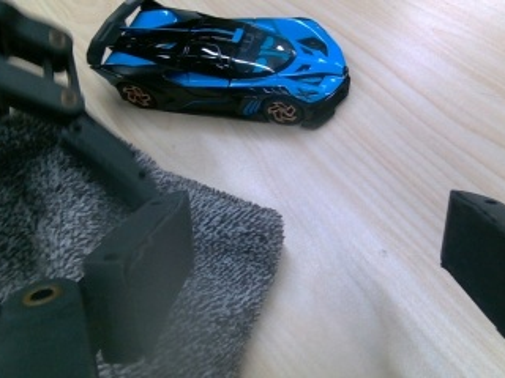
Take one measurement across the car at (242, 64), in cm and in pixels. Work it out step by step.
True size ≈ 14.9 cm
Edge pixels: (89, 47), (349, 77)
Size in pixels = sqrt((349 - 89)^2 + (77 - 47)^2) = 262 px
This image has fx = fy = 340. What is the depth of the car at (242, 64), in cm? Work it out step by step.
Distance from the camera = focal length * true size / size in pixels = 340 * 14.9 / 262 = 19.3 cm
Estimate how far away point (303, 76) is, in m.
0.187
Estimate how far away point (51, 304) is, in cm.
5.2
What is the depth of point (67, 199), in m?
0.114
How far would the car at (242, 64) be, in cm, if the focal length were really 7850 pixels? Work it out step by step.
Distance from the camera = focal length * true size / size in pixels = 7850 * 14.9 / 262 = 446.4 cm
